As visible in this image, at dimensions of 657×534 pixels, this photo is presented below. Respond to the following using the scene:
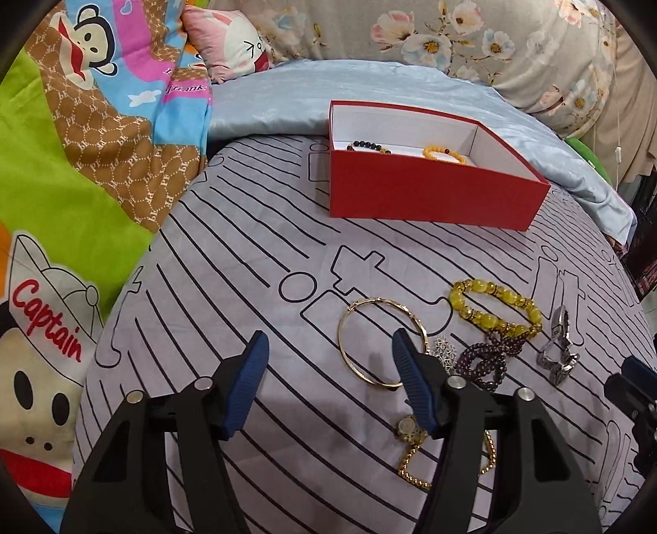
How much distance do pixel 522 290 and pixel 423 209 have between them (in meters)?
0.117

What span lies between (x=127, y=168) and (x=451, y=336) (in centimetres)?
40.9

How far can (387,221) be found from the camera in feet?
0.724

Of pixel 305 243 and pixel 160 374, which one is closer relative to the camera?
pixel 160 374

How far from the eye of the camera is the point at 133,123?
0.763ft

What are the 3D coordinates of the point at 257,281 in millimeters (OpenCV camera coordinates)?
(-50, 10, 174)

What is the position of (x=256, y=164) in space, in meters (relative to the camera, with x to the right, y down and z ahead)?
(-0.089, -0.125, 0.284)

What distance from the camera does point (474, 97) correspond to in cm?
65.2

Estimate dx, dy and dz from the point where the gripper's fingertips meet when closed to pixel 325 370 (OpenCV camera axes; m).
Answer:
(-0.001, 0.024, 0.006)

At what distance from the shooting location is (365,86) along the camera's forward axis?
48.9 centimetres

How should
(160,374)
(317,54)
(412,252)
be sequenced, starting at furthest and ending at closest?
(317,54)
(412,252)
(160,374)

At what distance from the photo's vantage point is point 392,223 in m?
0.219

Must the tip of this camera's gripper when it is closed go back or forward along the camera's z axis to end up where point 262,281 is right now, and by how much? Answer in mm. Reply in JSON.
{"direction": "forward", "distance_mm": 42}

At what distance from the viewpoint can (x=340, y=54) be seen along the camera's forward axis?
0.787m

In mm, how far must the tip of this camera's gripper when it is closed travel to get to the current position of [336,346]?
20

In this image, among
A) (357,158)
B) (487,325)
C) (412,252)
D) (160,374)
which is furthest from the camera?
(412,252)

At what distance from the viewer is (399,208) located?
0.212 meters

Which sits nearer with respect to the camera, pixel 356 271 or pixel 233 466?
pixel 233 466

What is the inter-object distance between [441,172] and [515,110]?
1072mm

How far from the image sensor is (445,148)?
1.080 feet

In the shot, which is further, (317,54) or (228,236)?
(317,54)

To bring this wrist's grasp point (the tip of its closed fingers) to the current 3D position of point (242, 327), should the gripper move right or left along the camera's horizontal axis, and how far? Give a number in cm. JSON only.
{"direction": "left", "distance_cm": 5.4}

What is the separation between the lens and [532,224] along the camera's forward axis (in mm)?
231

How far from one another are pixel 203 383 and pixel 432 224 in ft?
0.721

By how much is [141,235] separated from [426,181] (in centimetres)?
30.8

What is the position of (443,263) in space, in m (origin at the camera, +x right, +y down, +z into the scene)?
(0.092, -0.003, 0.189)

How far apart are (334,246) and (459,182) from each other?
12.0 cm
